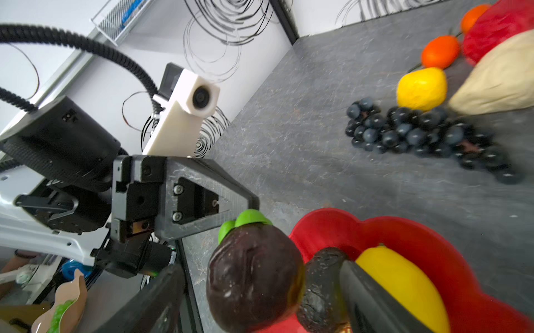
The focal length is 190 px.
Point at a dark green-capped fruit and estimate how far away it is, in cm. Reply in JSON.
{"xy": [254, 283], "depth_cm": 9.3}
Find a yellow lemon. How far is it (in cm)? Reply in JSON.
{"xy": [421, 89], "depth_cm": 24.3}
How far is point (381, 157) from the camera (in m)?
0.273
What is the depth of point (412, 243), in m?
0.169
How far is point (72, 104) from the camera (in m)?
0.162
